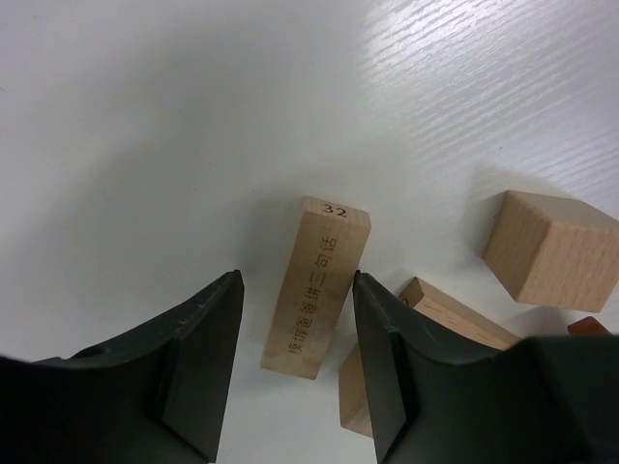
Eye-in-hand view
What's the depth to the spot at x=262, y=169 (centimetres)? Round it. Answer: 14
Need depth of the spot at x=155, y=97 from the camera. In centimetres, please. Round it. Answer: 13
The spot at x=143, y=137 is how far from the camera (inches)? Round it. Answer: 5
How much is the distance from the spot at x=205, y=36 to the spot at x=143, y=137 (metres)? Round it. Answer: 0.04
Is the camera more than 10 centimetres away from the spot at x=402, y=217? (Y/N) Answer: Y
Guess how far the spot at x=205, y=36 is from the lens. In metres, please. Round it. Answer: 0.12
